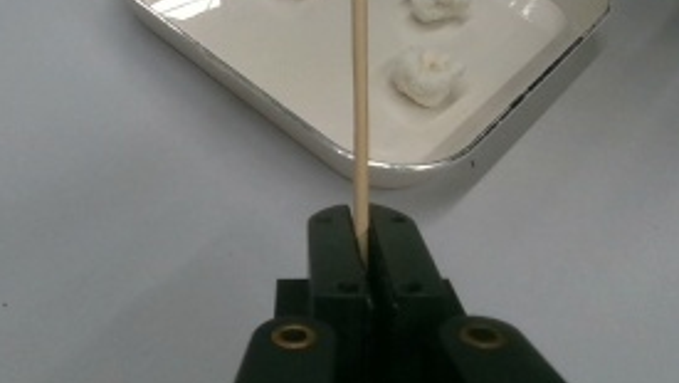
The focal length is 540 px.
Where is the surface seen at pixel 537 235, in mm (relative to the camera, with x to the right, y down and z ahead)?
(60, 14, 167)

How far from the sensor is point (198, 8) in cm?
20.5

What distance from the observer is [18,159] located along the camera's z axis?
0.512 feet

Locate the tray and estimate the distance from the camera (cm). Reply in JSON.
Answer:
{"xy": [272, 35], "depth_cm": 20.1}

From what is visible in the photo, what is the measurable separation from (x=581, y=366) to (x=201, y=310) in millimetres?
101

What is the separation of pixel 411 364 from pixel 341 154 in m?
0.085

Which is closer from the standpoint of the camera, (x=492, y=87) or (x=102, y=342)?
(x=102, y=342)

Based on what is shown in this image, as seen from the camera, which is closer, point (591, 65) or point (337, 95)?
point (337, 95)

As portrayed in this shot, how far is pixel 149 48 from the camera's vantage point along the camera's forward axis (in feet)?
0.628

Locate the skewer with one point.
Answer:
[359, 72]

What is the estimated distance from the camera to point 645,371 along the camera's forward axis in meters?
0.145

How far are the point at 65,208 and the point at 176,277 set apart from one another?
40 millimetres

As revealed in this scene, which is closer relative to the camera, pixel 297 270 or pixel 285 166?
pixel 297 270

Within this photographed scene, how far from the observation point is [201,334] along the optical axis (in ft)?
0.437

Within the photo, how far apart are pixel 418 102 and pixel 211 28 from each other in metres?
0.081

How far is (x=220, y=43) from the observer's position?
196 mm

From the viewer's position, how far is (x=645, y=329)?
0.153m

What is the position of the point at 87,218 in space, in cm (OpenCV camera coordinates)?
(-7.2, 0.8, 14.8)

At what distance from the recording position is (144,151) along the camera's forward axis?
16.4 centimetres
